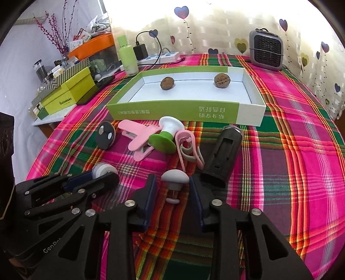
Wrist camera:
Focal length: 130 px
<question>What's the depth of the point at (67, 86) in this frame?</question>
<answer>0.32 m</answer>
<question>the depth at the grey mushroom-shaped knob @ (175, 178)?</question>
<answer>0.11 m</answer>
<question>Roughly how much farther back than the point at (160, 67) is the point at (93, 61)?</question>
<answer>0.08 m</answer>
